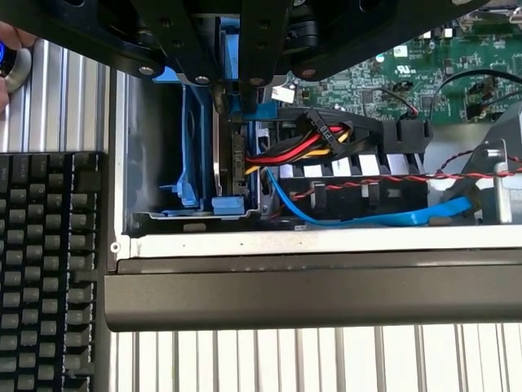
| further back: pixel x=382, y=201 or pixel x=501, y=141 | pixel x=382, y=201 |
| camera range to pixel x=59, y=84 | 35 centimetres |
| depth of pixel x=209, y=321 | 15 centimetres |
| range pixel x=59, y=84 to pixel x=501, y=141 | 40 centimetres |
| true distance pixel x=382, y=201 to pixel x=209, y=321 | 14 centimetres |
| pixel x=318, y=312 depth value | 15 centimetres |
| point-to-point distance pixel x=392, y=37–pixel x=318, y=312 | 12 centimetres |
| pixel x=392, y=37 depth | 8 centimetres |
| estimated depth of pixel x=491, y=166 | 17 centimetres |
